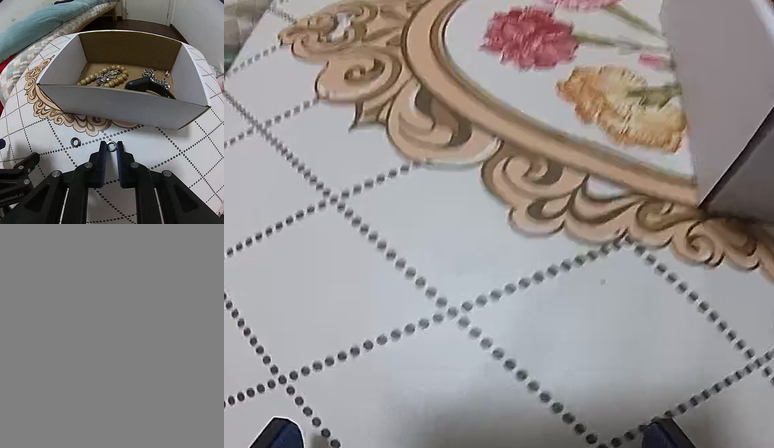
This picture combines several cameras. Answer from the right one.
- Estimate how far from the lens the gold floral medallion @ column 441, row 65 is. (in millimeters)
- Around 173 millimeters.
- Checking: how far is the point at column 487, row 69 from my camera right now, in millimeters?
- Around 171 millimeters.
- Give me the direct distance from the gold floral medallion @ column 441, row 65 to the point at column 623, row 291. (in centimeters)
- Around 12.0 centimeters.
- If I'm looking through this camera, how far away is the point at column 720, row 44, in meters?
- Around 0.118 meters.
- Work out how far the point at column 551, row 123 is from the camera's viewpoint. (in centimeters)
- Around 15.7 centimeters.
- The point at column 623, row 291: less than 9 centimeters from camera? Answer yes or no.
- No.
